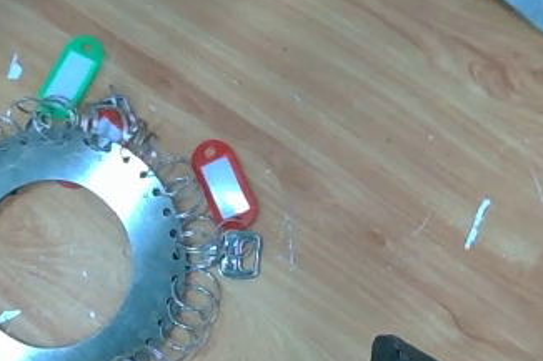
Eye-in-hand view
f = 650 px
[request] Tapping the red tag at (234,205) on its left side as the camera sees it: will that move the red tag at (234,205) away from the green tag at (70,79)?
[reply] yes
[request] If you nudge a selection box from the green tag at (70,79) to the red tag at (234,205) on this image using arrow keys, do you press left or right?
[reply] right
